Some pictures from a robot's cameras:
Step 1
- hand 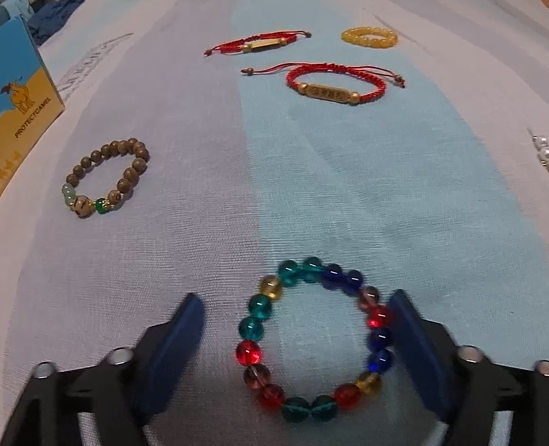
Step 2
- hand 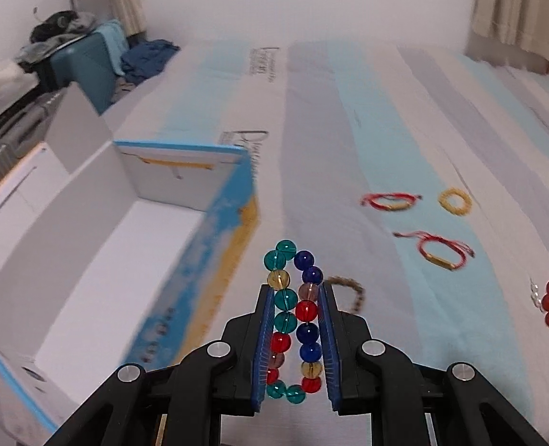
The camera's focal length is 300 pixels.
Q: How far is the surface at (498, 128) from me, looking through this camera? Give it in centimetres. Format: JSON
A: {"result_cm": 62.5}
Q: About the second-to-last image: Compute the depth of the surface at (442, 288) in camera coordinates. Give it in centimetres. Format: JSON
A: {"result_cm": 10.8}
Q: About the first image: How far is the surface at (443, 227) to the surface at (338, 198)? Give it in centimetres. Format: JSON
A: {"result_cm": 5.4}
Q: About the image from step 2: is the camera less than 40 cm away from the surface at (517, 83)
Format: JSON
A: {"result": false}
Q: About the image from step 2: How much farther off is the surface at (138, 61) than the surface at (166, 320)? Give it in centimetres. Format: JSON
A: {"result_cm": 69.7}
